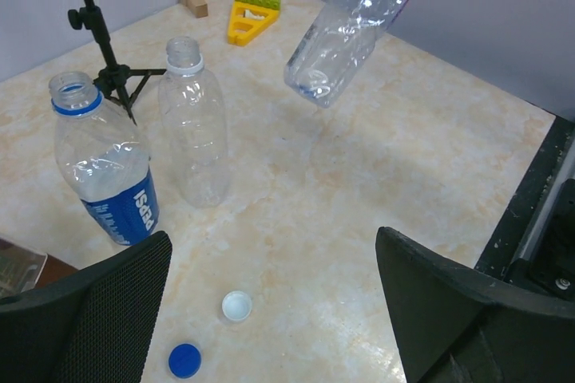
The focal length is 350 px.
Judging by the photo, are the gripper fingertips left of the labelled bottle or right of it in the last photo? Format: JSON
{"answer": "right"}
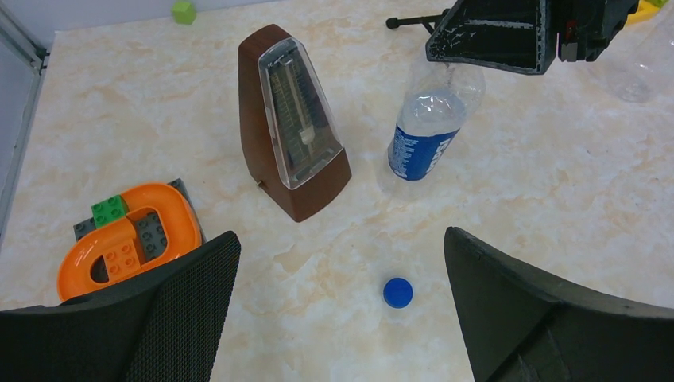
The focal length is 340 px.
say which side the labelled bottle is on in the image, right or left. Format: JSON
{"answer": "right"}
